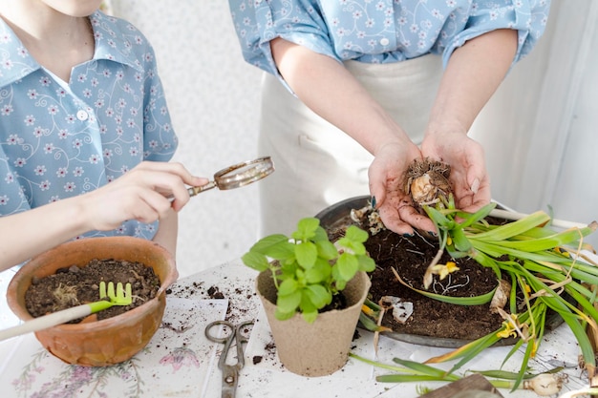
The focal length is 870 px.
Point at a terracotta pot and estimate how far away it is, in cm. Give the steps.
Location: (106, 330)
Edges: (16, 315), (175, 279)
Span in the image = √((175 − 16)² + (315 − 279)²) = 163 px
Actual span ≈ 18.3 cm
Depth = focal length × actual span / span in the image = 870 × 18.3 / 163 = 97.7 cm
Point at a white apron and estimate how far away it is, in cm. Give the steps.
Location: (327, 147)
Edges: (260, 199), (439, 57)
Span in the image = √((439 − 260)² + (199 − 57)²) = 228 px
Actual span ≈ 39.4 cm
Depth = focal length × actual span / span in the image = 870 × 39.4 / 228 = 150.3 cm
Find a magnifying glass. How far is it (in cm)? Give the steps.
Location: (238, 176)
Edges: (187, 191), (273, 163)
Span in the image = √((273 − 187)² + (191 − 163)²) = 90 px
Actual span ≈ 11.1 cm
Depth = focal length × actual span / span in the image = 870 × 11.1 / 90 = 107.3 cm
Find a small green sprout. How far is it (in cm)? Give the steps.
Location: (309, 265)
Edges: (245, 264), (367, 253)
Span in the image = √((367 − 245)² + (264 − 253)²) = 122 px
Actual span ≈ 13.0 cm
Depth = focal length × actual span / span in the image = 870 × 13.0 / 122 = 92.7 cm
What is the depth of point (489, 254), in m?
1.097
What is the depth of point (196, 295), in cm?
113.4
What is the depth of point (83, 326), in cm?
92.6
